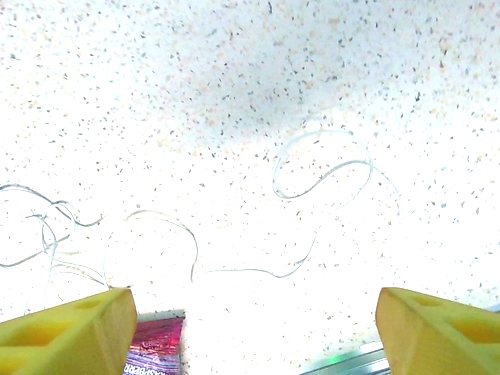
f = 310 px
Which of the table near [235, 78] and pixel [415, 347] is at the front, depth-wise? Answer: Closer: pixel [415, 347]
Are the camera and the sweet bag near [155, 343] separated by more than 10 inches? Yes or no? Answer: no
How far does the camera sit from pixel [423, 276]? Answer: I'd estimate 8.4 inches.
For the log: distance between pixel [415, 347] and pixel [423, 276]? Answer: Roughly 6.5 inches.
